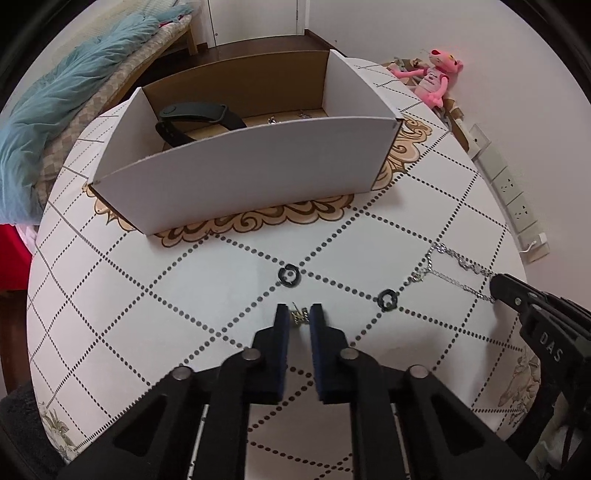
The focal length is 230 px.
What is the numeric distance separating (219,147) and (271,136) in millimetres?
25

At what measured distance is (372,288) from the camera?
0.448 ft

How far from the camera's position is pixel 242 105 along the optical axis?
179mm

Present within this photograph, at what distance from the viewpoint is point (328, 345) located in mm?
88

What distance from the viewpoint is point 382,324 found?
128 mm

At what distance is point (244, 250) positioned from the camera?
5.69 inches

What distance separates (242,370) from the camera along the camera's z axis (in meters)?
0.069

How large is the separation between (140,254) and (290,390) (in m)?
0.141

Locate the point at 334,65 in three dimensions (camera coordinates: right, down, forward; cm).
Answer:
(3.1, -15.8, 14.3)

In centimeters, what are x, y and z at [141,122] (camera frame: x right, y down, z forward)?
(-12.9, -10.7, 13.2)

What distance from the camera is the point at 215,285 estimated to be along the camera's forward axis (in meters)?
0.135

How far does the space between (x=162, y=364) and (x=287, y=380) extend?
3.20 inches

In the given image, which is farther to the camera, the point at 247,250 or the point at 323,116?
the point at 323,116

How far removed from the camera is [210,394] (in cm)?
6.4

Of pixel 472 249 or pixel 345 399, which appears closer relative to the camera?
pixel 345 399

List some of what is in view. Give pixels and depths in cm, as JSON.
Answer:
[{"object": "white box", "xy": [244, 174], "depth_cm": 11.8}, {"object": "table", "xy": [184, 302], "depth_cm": 13.0}]

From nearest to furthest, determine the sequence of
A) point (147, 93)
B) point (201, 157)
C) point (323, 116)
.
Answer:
point (201, 157) → point (147, 93) → point (323, 116)

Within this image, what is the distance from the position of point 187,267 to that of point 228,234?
3.6 centimetres
